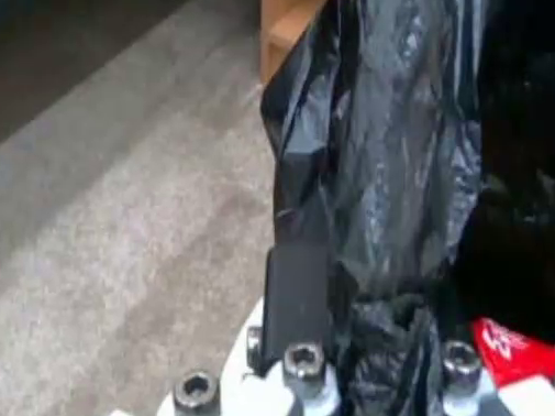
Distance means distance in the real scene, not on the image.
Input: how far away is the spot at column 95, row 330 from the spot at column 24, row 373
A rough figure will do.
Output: 3 inches
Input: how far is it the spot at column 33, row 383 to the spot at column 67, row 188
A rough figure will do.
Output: 9 inches
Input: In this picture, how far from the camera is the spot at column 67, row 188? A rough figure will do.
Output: 27 inches
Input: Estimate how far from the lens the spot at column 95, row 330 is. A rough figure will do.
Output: 22 inches
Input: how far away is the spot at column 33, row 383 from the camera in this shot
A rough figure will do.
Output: 20 inches
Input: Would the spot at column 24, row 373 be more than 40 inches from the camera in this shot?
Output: no
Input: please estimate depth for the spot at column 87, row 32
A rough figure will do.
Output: 36 inches
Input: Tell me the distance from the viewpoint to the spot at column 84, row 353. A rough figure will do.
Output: 21 inches
